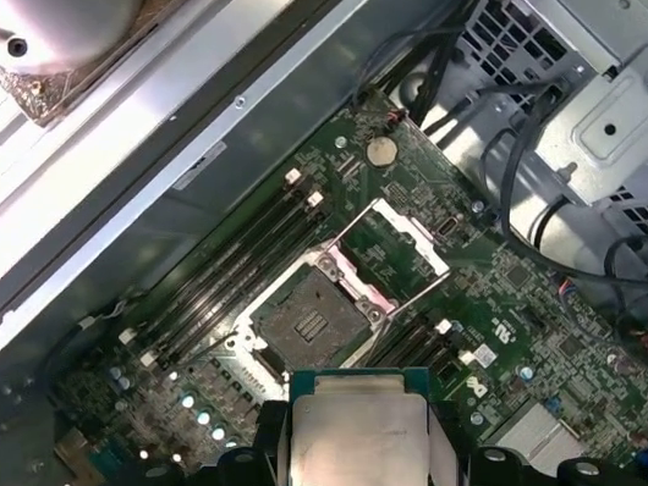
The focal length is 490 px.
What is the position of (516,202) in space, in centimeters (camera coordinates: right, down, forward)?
(13.4, -2.9, 33.5)

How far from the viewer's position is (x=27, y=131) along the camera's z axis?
1.163 ft

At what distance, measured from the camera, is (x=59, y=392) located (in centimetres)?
32.5

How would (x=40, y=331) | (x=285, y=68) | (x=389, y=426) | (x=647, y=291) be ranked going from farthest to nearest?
1. (x=647, y=291)
2. (x=40, y=331)
3. (x=285, y=68)
4. (x=389, y=426)

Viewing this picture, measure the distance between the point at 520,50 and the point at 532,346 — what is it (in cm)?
18.8

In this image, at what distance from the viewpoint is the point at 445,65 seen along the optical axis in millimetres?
329

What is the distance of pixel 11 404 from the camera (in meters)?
0.257

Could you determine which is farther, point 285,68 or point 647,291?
point 647,291

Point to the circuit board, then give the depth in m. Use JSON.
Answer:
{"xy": [554, 352], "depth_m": 0.319}

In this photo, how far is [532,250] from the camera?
315mm

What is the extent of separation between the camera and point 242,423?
32.1cm

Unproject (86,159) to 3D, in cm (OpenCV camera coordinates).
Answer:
(-17.3, -6.1, 35.4)

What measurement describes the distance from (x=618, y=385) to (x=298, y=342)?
214 mm

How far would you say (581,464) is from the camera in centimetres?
10.6

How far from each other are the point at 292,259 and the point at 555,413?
0.200 metres

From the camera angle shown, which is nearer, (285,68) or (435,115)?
(285,68)

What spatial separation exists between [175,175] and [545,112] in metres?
0.195

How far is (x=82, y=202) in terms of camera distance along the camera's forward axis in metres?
0.176
